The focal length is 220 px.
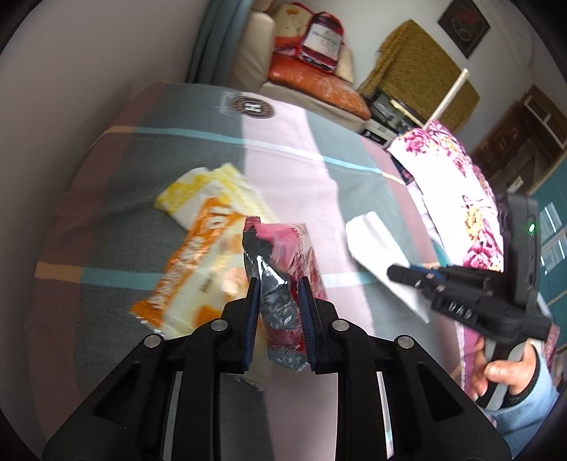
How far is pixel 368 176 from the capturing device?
0.368 m

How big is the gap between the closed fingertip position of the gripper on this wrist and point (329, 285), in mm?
106

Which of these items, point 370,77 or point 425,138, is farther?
point 370,77

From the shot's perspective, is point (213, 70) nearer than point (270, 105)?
No

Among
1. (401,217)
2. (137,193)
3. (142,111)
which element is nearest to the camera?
(137,193)

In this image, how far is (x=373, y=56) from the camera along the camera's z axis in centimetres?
115.8

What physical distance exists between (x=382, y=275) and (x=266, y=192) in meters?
0.161

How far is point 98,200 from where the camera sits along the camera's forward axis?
0.161 m

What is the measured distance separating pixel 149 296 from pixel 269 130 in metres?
0.294

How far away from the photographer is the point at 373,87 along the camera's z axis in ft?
4.271

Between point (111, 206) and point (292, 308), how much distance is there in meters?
0.188

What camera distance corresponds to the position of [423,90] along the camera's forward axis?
4.133 ft

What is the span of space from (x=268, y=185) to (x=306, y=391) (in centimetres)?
22.5

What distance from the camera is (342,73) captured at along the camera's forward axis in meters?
1.124

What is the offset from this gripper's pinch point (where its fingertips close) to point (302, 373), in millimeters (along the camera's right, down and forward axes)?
(22, 90, 30)

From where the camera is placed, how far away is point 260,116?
342mm

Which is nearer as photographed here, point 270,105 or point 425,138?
point 270,105

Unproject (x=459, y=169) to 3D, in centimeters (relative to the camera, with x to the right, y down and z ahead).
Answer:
(73.5, -24.9, 62.3)

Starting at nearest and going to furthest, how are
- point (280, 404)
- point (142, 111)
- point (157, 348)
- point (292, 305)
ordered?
point (157, 348) < point (292, 305) < point (280, 404) < point (142, 111)

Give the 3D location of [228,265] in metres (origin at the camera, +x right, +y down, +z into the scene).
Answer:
(-0.038, 0.026, 0.164)

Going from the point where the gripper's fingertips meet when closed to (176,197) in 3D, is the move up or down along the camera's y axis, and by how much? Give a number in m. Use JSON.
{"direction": "up", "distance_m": 0.065}

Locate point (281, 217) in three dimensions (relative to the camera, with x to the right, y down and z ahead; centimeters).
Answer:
(0.4, -1.5, 24.0)

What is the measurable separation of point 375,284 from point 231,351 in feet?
0.739

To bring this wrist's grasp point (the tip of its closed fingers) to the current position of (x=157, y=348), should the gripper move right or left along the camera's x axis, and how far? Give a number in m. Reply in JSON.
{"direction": "left", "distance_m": 0.042}

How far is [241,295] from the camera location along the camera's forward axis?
154 mm

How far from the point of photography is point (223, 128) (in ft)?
0.944

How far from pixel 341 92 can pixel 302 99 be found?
250mm
